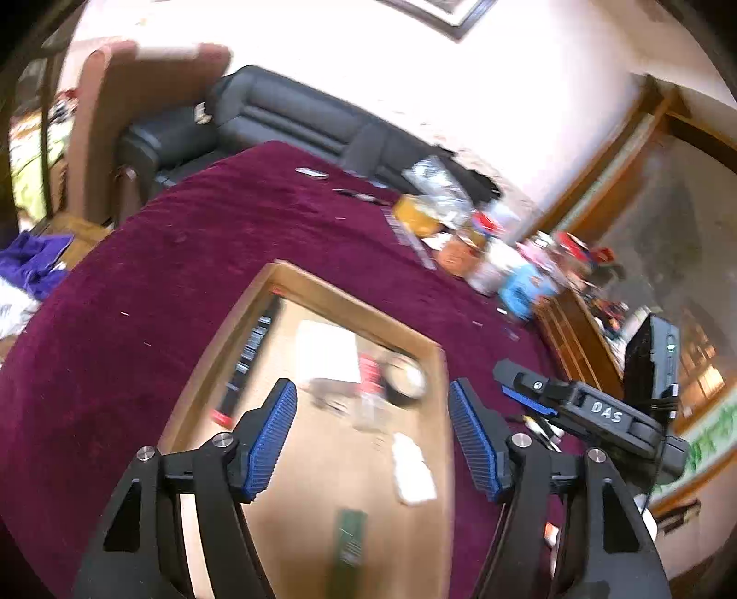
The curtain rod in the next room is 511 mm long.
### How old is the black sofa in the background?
The photo can't tell us how old the sofa is.

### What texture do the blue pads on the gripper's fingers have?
Fine parallel ridges

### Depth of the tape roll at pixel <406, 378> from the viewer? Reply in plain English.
It's about 11.7 inches away.

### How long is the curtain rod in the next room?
The curtain rod in the next room is 511 mm long.

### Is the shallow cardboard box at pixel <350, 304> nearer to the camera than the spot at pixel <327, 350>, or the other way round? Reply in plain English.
The spot at pixel <327, 350> is closer.

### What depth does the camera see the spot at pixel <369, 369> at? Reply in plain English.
About 10.6 inches from the camera.

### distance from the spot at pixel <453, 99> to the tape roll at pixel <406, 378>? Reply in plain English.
~64.4 inches

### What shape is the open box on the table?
Rectangular

